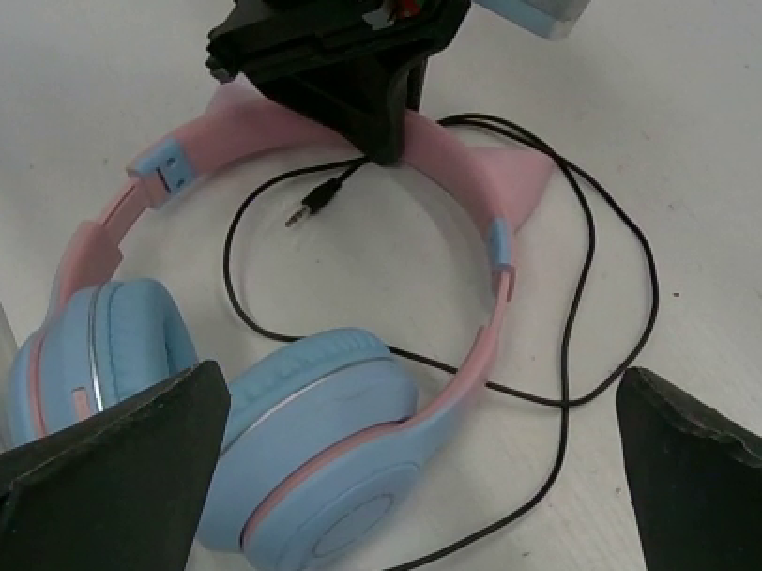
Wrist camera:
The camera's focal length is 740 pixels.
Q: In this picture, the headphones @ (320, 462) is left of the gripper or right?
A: left
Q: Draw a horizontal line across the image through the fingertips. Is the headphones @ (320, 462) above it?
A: no
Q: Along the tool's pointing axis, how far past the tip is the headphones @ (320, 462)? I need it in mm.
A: 24
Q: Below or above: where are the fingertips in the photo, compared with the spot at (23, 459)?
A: above
